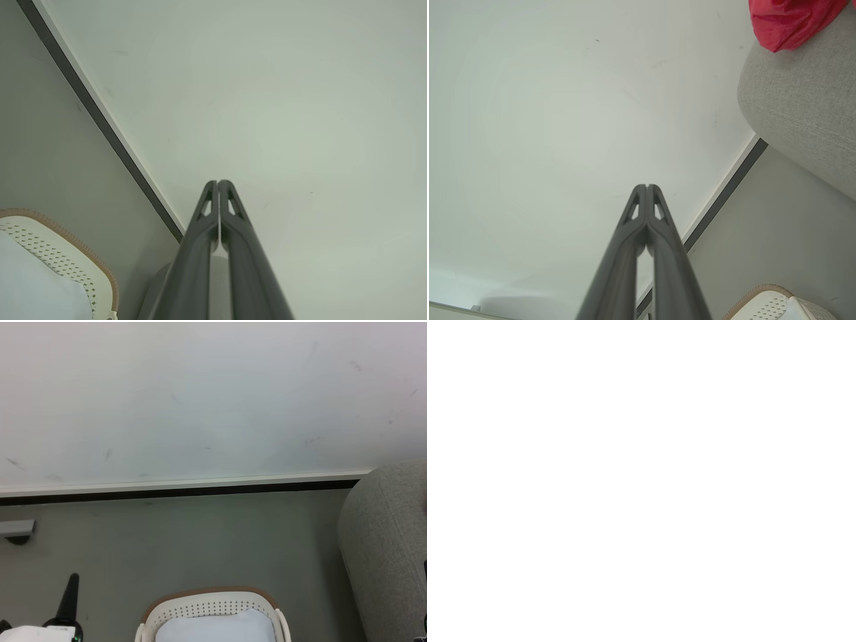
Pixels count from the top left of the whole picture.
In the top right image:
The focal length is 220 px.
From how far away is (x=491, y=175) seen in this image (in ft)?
2.239

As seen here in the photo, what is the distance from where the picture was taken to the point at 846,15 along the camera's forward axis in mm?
191

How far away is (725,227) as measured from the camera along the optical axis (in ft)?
2.464

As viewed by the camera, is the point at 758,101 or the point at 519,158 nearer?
the point at 758,101

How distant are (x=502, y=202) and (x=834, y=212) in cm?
93.3

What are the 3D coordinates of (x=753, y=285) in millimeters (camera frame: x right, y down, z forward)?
(304, 345, 557)

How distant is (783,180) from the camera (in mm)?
604

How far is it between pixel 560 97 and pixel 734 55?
0.475 meters

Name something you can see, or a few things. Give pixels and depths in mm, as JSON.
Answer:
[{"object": "clothing", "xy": [787, 18], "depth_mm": 211}, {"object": "seat", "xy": [845, 111], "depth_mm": 183}]

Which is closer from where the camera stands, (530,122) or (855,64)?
(855,64)

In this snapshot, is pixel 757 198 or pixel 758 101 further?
pixel 757 198

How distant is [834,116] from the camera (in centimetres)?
19.4

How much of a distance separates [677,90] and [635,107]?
124mm

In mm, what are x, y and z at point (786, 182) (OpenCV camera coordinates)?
(404, 62, 590)

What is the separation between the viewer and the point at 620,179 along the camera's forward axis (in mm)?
719

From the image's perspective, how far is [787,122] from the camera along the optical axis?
10.25 inches

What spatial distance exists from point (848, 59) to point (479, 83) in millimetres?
718

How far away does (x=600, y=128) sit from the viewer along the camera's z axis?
0.643 metres
